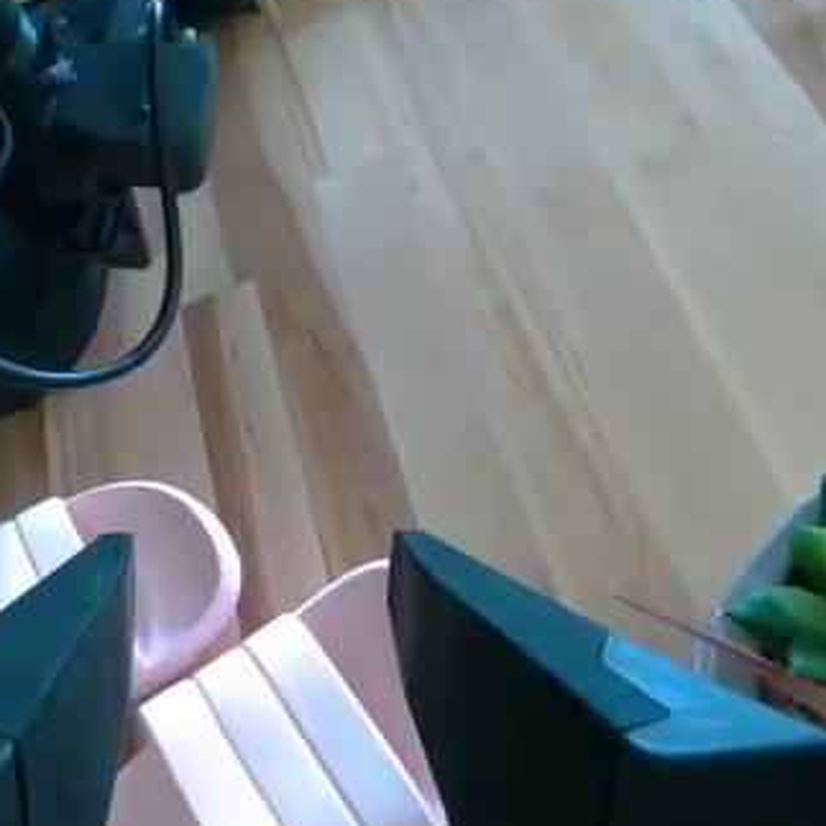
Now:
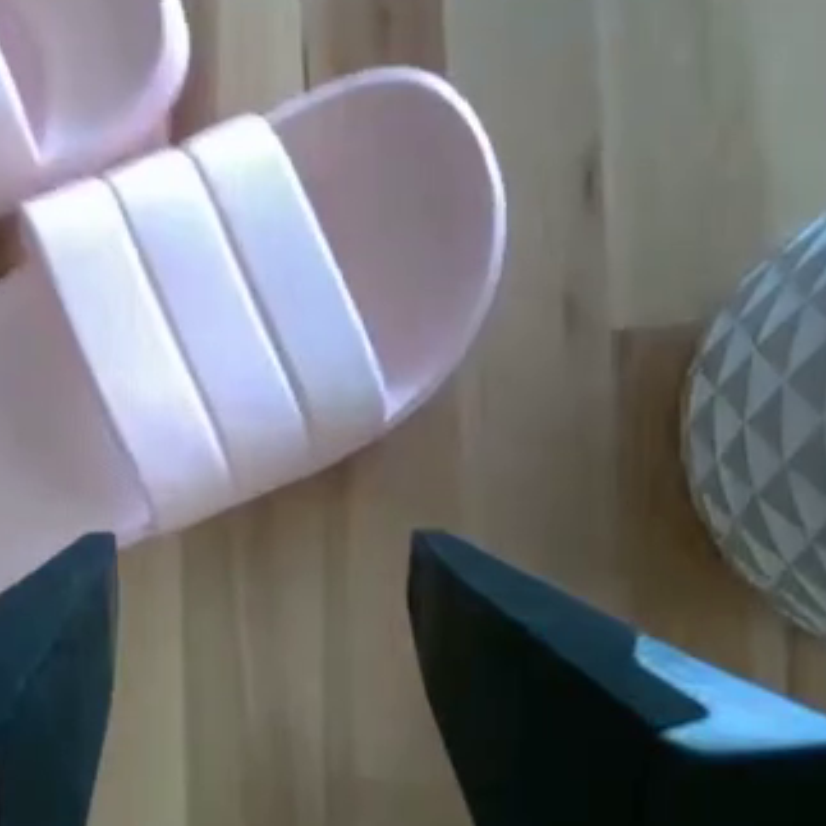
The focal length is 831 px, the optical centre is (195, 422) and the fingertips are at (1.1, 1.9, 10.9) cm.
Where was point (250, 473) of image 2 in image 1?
out of view
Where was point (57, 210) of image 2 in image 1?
[162, 707]
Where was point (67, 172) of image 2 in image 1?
[166, 675]
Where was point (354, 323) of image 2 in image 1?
[391, 760]
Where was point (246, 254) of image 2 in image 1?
[303, 723]
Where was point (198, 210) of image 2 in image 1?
[263, 695]
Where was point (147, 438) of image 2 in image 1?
out of view
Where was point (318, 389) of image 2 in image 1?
[376, 819]
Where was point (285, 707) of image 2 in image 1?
out of view
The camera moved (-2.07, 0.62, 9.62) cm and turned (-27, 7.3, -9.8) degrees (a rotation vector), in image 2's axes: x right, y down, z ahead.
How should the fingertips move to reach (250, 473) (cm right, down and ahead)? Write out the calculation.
Match in image 1: out of view, so can't triangulate
Depth ≈ 21.8 cm
Right of the camera = (x − centre x) × depth ÷ focal length = (250 − 195) × 21.8 ÷ 831 = 1.4 cm
Down from the camera = (y − centre y) × depth ÷ focal length = (473 − 422) × 21.8 ÷ 831 = 1.3 cm
From the fingertips = (right, down, depth) − fingertips = (1.4, 1.3, 21.8) − (1.1, 1.9, 10.9) = (0.3, -0.6, 10.9) cm
Would the fingertips close on that exact spot? no
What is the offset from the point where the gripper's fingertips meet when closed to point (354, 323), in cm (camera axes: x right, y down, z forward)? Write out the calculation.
Match in image 1: (391, 760)
Lens distortion: small
With the camera's turn undone = (391, 760) rotated by (27, -7.3, 9.8) degrees = (248, 367)
Shift in x = 248 − 354 = -106 px
Pixels from centre = 248 − 195 = 53 px
Depth = (focal length × move right − pixels from centre × move ahead) ÷ shift = (831 × (-2.07) − 53 × 9.62) ÷ (-106) = (-1720.17 − 509.86) ÷ (-106) = -2230.03 ÷ (-106) = 21.0 cm
Right of the camera = (x − centre x) × depth ÷ focal length = (354 − 195) × 21.0 ÷ 831 = 4.0 cm
Down from the camera = (y − centre y) × depth ÷ focal length = (323 − 422) × 21.0 ÷ 831 = -2.5 cm
From the fingertips = (right, down, depth) − fingertips = (4.0, -2.5, 21.0) − (1.1, 1.9, 10.9) = (2.9, -4.4, 10.1) cm
Would the fingertips close on that exact spot? no
